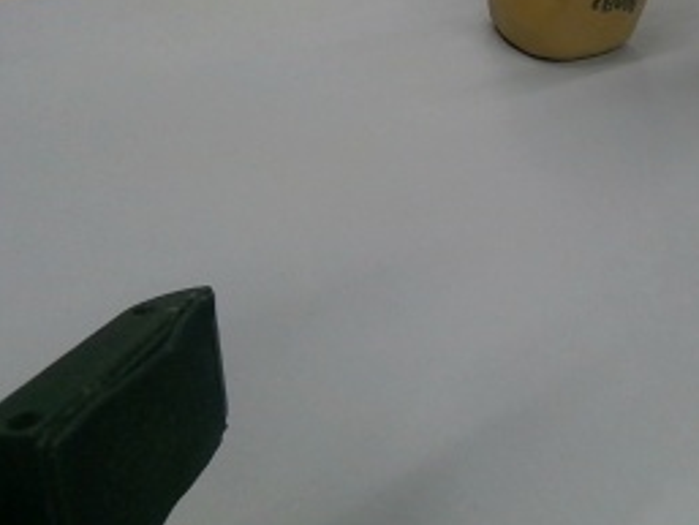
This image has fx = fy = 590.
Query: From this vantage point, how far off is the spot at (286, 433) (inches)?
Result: Around 6.2 in
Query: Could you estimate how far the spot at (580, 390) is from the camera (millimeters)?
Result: Around 164 mm
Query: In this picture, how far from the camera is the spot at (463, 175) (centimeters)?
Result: Around 23.5 cm
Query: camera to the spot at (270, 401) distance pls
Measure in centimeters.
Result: Around 16.5 cm
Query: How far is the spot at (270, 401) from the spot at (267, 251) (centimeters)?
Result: Around 5.9 cm
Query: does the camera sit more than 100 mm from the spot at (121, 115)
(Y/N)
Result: Y
